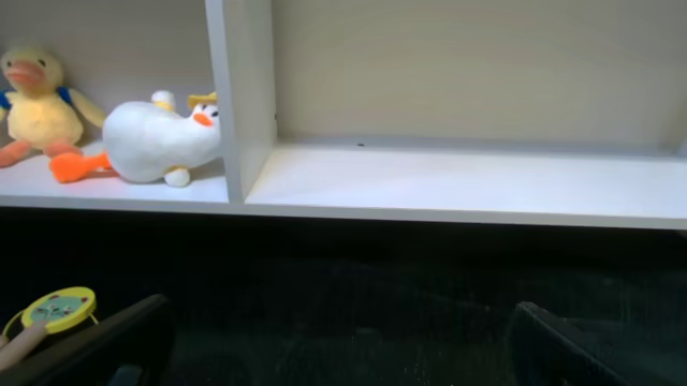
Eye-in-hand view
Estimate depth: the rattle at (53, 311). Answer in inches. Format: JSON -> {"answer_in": 11.3}
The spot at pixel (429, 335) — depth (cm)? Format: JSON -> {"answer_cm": 29.4}
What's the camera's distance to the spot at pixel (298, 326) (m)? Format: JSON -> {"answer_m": 0.299}
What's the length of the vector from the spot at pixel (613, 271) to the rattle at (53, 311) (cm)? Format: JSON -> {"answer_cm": 53.4}
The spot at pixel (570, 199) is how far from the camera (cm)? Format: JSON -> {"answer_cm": 33.7}
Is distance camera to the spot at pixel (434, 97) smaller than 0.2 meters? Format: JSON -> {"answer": false}
